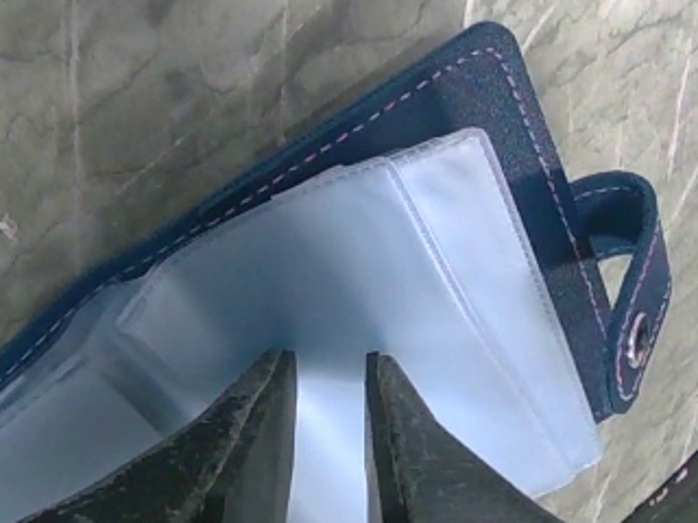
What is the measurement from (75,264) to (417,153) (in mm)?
56

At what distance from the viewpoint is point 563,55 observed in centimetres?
18.3

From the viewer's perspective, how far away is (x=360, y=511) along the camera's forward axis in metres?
0.177

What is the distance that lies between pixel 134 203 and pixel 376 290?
4.2 cm

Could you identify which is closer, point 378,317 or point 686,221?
point 378,317

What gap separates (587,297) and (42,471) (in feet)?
0.347

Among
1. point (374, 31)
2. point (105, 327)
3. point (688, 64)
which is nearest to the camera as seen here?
point (105, 327)

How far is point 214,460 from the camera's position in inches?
3.85

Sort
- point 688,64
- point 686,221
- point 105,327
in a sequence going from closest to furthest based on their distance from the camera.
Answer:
point 105,327 < point 688,64 < point 686,221

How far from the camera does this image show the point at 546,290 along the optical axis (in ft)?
0.489

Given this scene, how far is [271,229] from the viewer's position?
0.444 ft

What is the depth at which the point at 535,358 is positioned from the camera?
0.161 meters

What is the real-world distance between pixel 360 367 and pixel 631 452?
146 millimetres

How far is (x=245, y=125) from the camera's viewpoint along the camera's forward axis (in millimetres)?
144

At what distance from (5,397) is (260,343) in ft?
0.136

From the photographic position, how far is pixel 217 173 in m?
0.144

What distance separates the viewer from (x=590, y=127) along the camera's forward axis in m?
0.197

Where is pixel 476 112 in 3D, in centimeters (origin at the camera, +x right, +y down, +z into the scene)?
(2.2, -2.5, 14.6)

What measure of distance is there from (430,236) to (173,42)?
0.050 metres

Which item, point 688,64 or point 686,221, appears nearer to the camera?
point 688,64

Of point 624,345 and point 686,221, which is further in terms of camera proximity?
point 686,221

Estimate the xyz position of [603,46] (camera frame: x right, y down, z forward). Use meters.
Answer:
(0.057, -0.048, 0.190)

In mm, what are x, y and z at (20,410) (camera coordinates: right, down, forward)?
(-49, 22, 127)
